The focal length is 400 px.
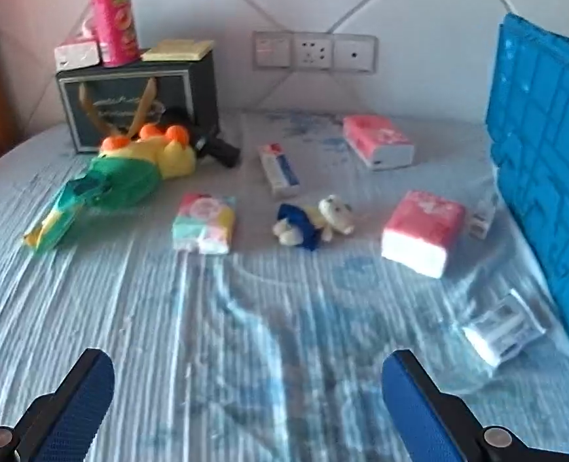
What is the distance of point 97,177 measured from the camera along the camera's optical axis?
468 mm

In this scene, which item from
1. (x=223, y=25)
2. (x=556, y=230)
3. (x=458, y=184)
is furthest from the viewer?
(x=223, y=25)

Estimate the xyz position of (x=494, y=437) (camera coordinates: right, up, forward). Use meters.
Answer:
(0.047, -0.044, 0.071)

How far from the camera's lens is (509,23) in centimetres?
46.3

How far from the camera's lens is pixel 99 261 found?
1.609 ft

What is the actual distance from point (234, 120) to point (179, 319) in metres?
0.494

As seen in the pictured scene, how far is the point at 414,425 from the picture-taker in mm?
89

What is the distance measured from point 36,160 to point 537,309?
89.6cm

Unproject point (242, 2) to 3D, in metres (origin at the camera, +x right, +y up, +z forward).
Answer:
(-0.072, 0.440, 0.686)

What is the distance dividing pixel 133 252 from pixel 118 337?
0.444ft

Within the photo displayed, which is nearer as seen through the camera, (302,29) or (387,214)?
(387,214)

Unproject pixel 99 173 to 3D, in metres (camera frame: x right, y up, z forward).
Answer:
(-0.239, 0.077, 0.484)

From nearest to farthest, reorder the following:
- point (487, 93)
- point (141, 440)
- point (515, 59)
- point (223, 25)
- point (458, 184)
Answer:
1. point (141, 440)
2. point (515, 59)
3. point (458, 184)
4. point (223, 25)
5. point (487, 93)

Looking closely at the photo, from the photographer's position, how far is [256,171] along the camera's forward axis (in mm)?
649

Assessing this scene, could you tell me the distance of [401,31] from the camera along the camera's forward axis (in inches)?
28.04

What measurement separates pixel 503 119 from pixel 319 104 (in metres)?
0.406

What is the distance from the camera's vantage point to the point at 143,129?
0.614 metres

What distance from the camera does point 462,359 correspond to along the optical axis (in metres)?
0.387

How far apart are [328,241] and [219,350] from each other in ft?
0.667

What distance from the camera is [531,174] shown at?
438 millimetres

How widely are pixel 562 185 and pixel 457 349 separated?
0.216m

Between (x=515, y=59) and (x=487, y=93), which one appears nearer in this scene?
(x=515, y=59)

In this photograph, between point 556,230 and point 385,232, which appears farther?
point 385,232
